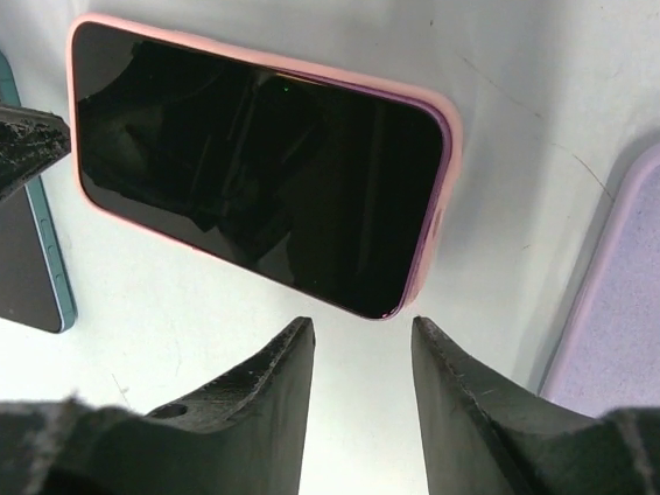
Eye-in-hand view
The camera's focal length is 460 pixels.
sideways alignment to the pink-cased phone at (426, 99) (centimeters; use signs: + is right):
2.0
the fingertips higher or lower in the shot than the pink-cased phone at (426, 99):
lower
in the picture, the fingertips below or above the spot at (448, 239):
below
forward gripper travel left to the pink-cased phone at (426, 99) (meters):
0.047
